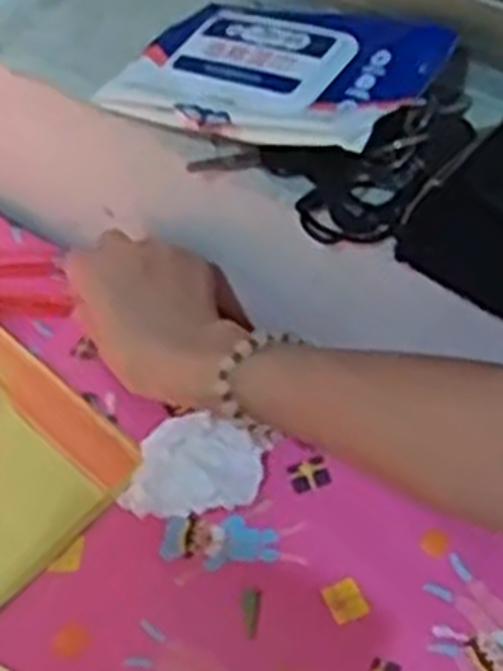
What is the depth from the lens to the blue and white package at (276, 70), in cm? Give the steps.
Edge pixels: (95, 100), (457, 37)
Actual size across the line of sight: about 18.5 cm
Size in the image = sqrt((457 - 95)^2 + (100 - 37)^2) = 367 px
Focal length: about 1090 px
Depth = focal length * actual size / size in the image = 1090 * 18.5 / 367 = 54.9 cm
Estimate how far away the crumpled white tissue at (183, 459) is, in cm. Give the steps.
Edge pixels: (132, 477), (264, 477)
Actual size across the line of sight: about 7.1 cm
Size in the image = 264 - 132 = 132 px
Depth = focal length * actual size / size in the image = 1090 * 7.1 / 132 = 58.6 cm
